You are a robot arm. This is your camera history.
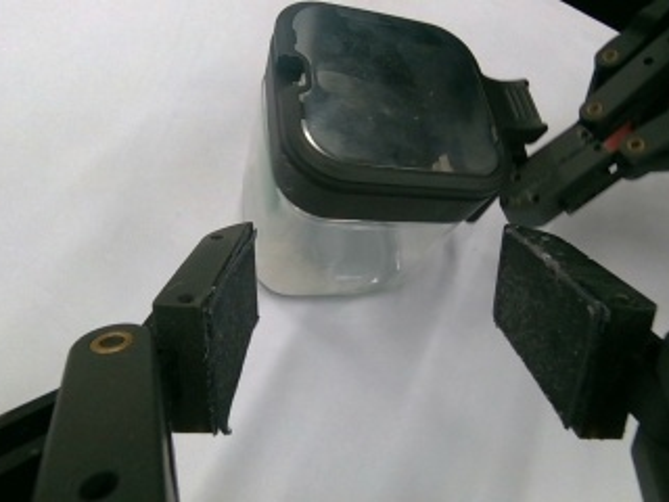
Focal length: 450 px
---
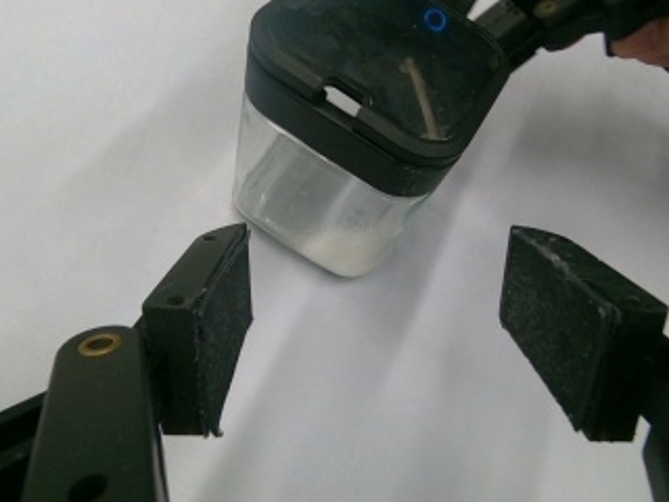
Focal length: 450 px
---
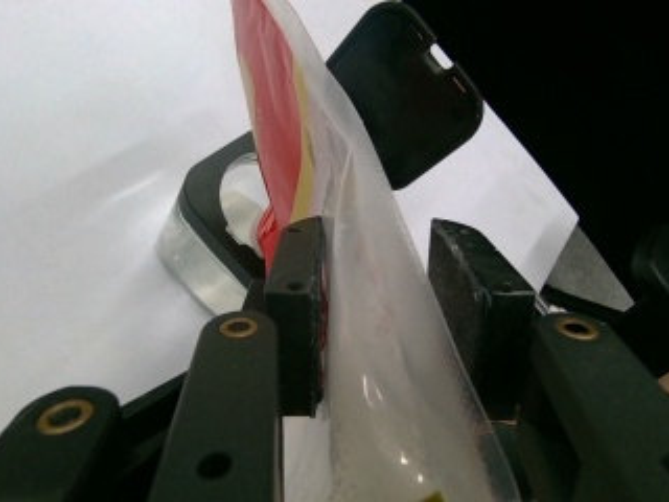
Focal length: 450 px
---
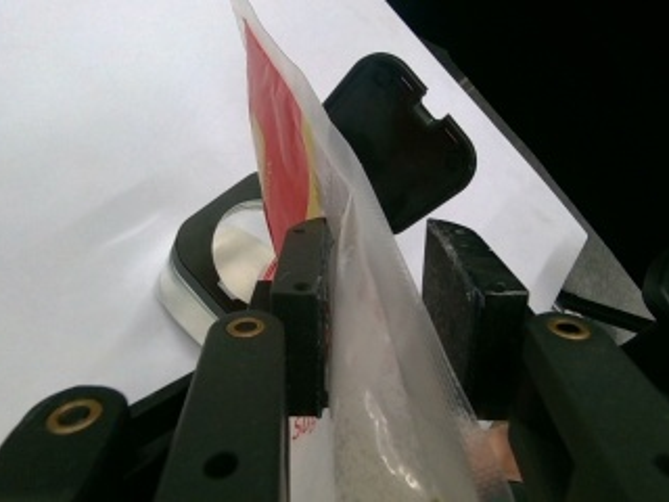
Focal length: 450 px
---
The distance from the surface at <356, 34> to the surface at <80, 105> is 24.4 cm.
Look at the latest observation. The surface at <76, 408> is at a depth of 6.0 cm.
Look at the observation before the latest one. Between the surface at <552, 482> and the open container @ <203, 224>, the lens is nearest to the surface at <552, 482>.
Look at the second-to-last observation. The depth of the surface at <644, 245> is 36.8 cm.
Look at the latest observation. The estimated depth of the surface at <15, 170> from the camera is 25.3 cm.
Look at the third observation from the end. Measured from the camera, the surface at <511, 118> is 27.0 cm away.
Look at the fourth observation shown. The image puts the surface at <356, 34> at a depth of 40.8 cm.
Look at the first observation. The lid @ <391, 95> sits 14.2 cm from the camera.
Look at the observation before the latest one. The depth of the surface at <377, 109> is 21.4 cm.
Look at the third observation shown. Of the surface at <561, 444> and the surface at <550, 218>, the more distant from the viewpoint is the surface at <550, 218>.
